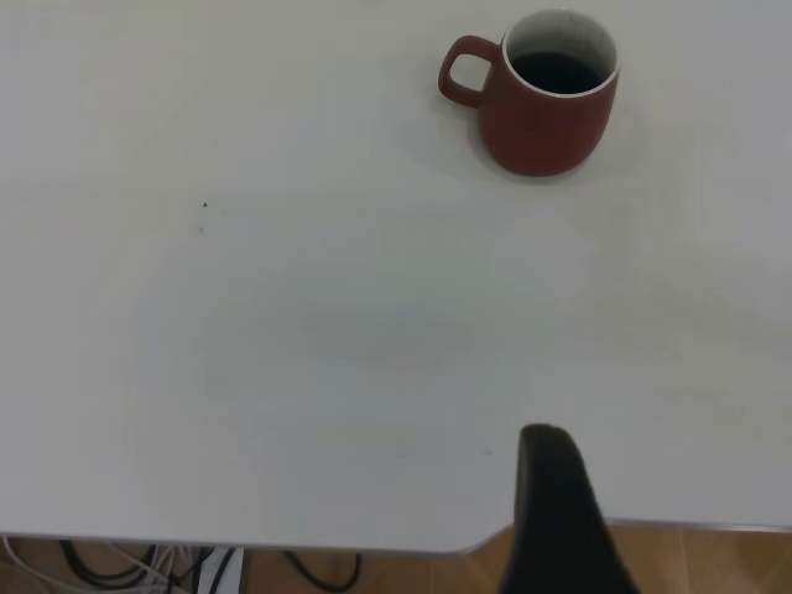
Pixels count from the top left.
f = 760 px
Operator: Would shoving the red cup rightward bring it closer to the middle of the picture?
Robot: no
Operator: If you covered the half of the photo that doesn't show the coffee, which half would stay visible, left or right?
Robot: right
